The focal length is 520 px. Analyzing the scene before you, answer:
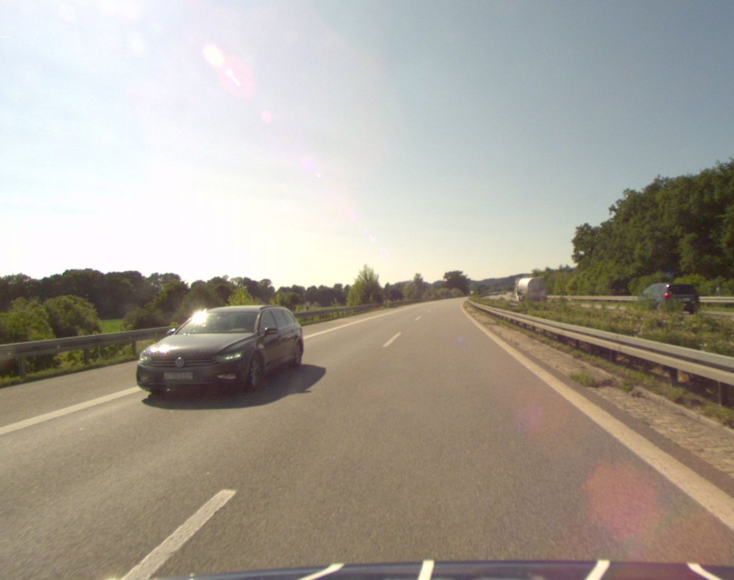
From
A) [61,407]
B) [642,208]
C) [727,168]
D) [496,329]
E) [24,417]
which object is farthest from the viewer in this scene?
[642,208]

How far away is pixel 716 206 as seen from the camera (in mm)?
48387

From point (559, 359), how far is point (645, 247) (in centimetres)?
4891

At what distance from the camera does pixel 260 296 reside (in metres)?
42.3

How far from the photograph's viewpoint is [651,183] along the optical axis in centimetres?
6393

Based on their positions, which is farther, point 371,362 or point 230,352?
point 371,362

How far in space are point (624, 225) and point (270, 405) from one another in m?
68.3

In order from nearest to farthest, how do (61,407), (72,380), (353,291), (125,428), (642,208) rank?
1. (125,428)
2. (61,407)
3. (72,380)
4. (642,208)
5. (353,291)

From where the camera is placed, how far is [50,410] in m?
8.78

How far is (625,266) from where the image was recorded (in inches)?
2475

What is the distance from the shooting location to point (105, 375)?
41.3 ft

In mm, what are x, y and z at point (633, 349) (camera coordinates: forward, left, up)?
(7491, -4143, -923)

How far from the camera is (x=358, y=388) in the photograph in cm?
949

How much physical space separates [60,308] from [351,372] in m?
87.5

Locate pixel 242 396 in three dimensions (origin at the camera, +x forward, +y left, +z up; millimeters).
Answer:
(8839, 1972, -1772)

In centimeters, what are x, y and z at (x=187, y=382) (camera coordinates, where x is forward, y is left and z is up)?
(843, 270, -145)

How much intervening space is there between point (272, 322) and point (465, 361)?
16.5 feet

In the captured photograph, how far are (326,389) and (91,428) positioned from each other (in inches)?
144

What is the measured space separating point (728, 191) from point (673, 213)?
18.4 ft

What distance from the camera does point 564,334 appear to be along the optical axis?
12225mm

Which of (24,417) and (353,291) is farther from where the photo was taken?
(353,291)

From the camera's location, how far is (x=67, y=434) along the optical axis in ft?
23.5

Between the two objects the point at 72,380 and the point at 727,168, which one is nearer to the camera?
the point at 72,380
